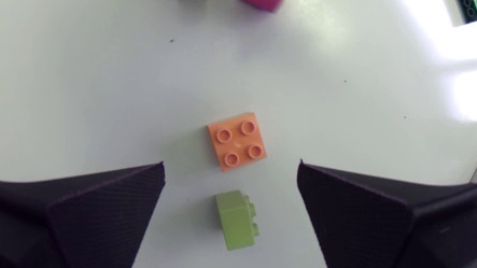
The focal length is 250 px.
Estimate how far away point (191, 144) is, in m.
0.170
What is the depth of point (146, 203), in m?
0.096
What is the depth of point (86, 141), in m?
0.160
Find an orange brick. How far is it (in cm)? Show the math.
Position in the image: (234, 132)
Opposite edges: (214, 148), (260, 134)
Apparent size = √((260 − 214)² + (148 − 134)²) = 48 px
Actual size ≈ 3.2 cm
Distance from the camera = focal length × actual size / apparent size = 250 × 3.2 / 48 = 16.7 cm
